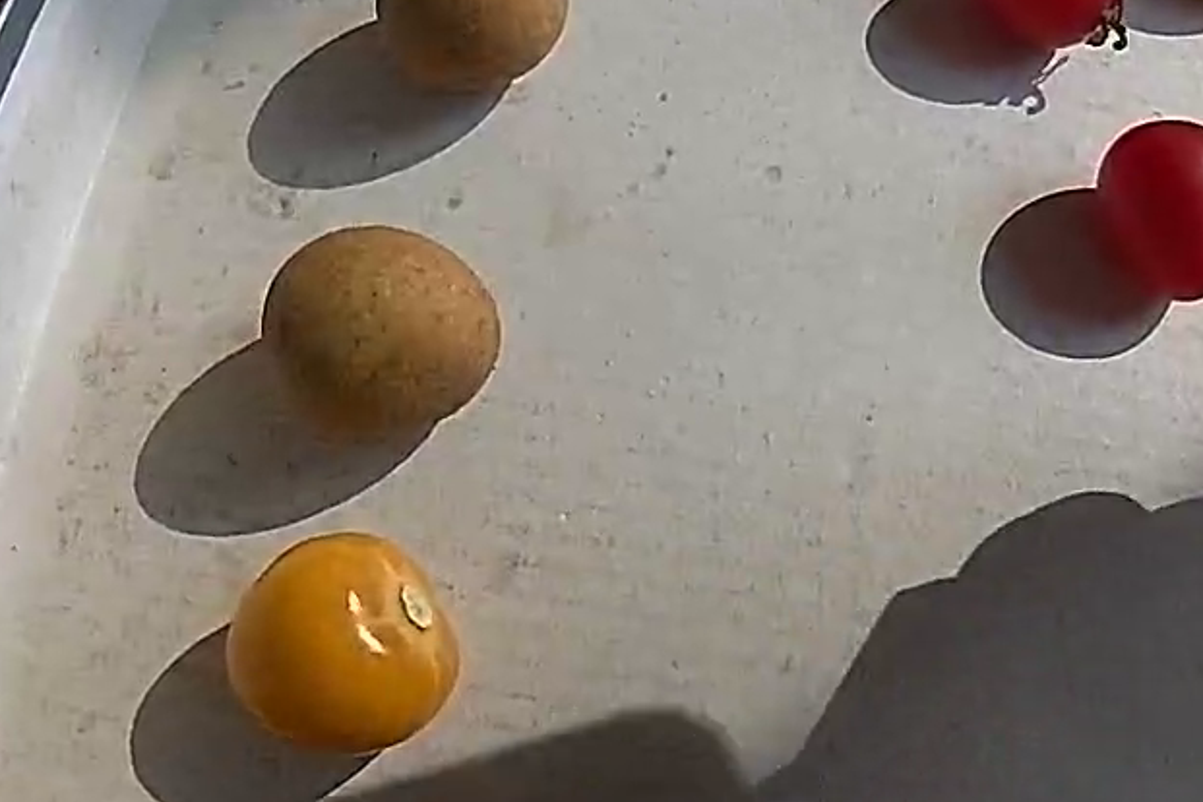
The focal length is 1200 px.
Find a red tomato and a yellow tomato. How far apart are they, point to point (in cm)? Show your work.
Red tomato: pixel (1176, 190), depth ≈ 13.9 cm
Yellow tomato: pixel (338, 653), depth ≈ 11.8 cm
Offset across the image ≈ 11.5 cm
Depth offset = 13.9 − 11.8 = 2.1 cm
Total distance = √(offset across the image² + depth offset²) = √(11.5² + 2.1²) = 11.7 cm
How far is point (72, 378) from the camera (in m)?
0.147
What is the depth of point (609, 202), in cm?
15.4
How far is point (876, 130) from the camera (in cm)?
15.9
